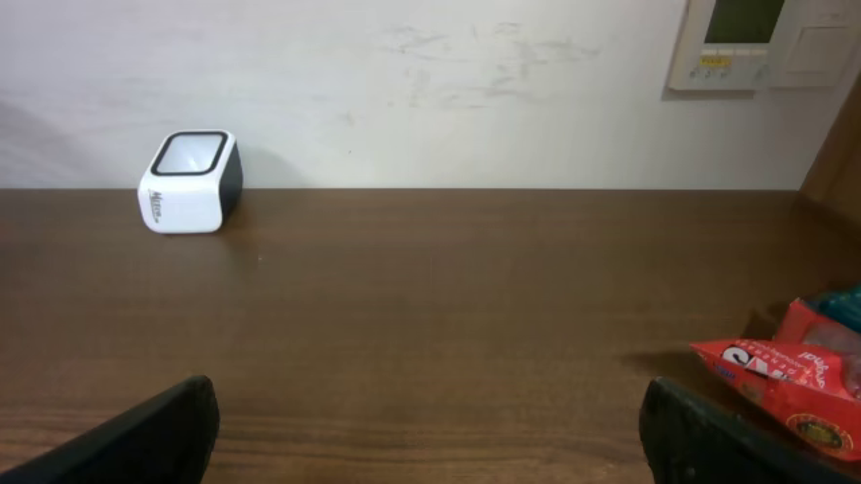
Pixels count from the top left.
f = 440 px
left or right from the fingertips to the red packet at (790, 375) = Right.
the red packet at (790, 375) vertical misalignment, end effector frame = 11.7 centimetres down.
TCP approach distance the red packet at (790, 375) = 14.0 centimetres.
